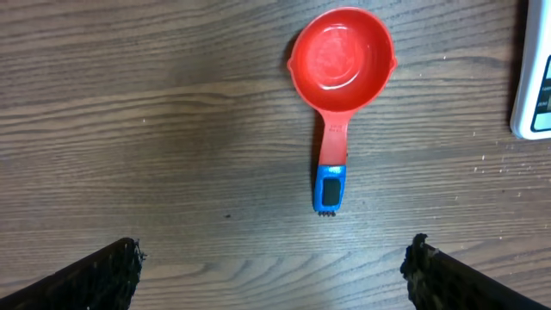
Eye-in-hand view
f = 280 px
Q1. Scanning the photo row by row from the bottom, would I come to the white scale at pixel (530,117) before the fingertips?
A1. no

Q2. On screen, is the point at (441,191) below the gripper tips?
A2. no

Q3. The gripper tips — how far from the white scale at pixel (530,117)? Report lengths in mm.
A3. around 213 mm

